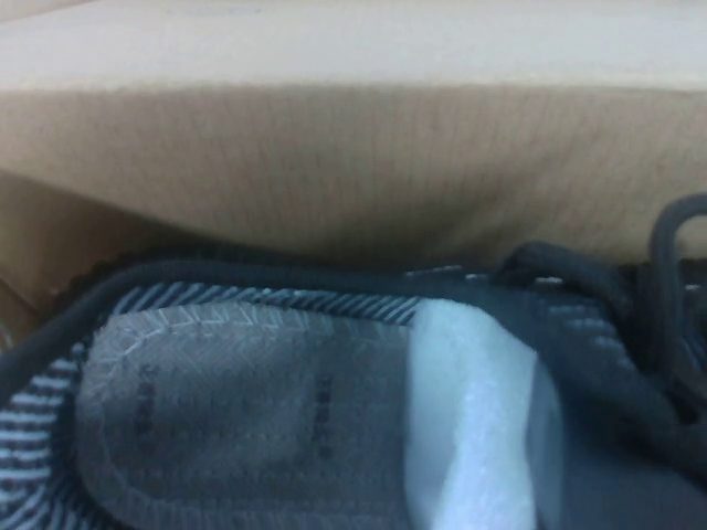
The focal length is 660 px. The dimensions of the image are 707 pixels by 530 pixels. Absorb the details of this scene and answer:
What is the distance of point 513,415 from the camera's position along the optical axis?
147mm
